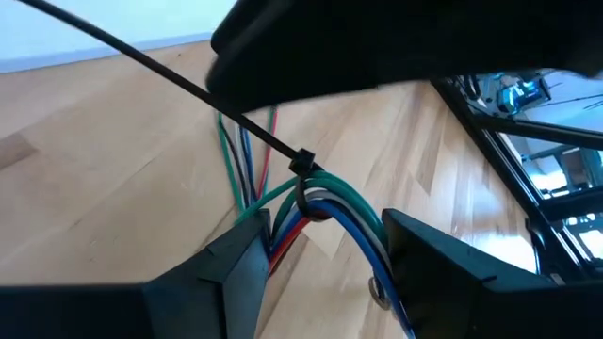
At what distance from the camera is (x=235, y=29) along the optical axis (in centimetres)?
8.9

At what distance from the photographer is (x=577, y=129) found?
0.446 metres

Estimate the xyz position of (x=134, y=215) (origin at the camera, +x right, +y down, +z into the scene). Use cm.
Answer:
(-8.3, 2.1, 14.8)

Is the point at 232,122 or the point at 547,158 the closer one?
the point at 232,122

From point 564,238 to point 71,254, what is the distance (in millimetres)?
735

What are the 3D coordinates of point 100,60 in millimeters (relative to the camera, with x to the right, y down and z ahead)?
(-110, -60, 163)

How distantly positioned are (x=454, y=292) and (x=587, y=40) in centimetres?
5.3

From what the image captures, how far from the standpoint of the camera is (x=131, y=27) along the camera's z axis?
18.0 centimetres

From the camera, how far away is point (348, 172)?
0.870 feet

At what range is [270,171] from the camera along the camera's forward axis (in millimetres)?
211

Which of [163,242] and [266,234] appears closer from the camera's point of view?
[266,234]

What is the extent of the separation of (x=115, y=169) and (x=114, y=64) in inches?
2.46

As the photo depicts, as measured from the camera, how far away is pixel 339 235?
23.2cm

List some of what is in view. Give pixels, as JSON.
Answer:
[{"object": "cables", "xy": [325, 205]}, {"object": "black ziptie", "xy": [303, 165]}]

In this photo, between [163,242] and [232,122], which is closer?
[163,242]

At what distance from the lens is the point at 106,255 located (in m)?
0.135

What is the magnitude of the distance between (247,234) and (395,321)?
20.5 cm

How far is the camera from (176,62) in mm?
193
